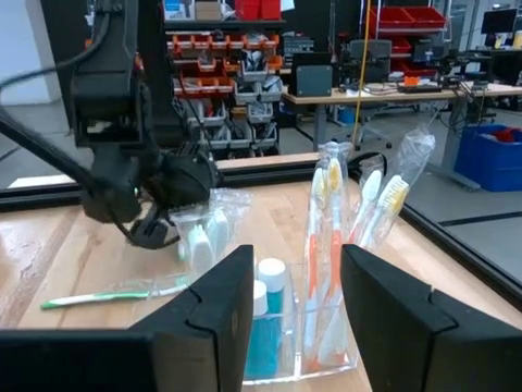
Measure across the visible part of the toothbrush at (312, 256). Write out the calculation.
Real size ≈ 17.4 cm
Edge pixels: (306, 357), (318, 168)
Size in pixels = √((318 - 306)² + (357 - 168)²) = 189 px
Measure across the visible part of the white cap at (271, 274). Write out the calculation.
Real size ≈ 3.0 cm
Edge pixels: (271, 258), (271, 292)
Size in pixels = 292 - 258 = 34 px
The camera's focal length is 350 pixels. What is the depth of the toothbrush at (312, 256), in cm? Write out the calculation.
Distance = focal length · real size / size in pixels = 350 · 17.4 / 189 = 32.2 cm
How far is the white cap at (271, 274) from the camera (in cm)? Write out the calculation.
Distance = focal length · real size / size in pixels = 350 · 3.0 / 34 = 30.9 cm
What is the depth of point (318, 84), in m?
2.320
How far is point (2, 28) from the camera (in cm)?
440.5
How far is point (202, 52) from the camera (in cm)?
221.0
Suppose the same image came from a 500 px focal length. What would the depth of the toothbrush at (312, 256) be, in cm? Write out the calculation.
Distance = focal length · real size / size in pixels = 500 · 17.4 / 189 = 46.0 cm
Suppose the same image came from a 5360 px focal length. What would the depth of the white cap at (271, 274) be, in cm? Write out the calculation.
Distance = focal length · real size / size in pixels = 5360 · 3.0 / 34 = 472.9 cm
